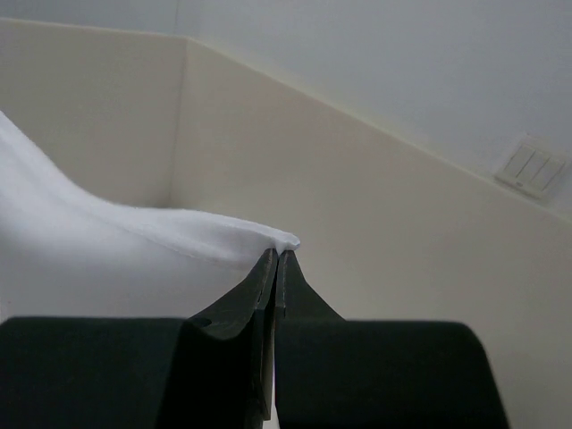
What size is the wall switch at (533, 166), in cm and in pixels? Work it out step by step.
True size ≈ 7.5 cm
Endpoints: (518, 190), (545, 150)
Size in pixels = √((545 - 518)² + (190 - 150)²) = 48 px
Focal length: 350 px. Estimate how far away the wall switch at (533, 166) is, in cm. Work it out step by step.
Depth = focal length · true size / size in pixels = 350 · 7.5 / 48 = 54.7 cm
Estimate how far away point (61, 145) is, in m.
0.825
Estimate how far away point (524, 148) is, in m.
0.573
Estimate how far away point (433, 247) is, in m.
0.696
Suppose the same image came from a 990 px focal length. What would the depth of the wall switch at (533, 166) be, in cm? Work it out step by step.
Depth = focal length · true size / size in pixels = 990 · 7.5 / 48 = 154.7 cm
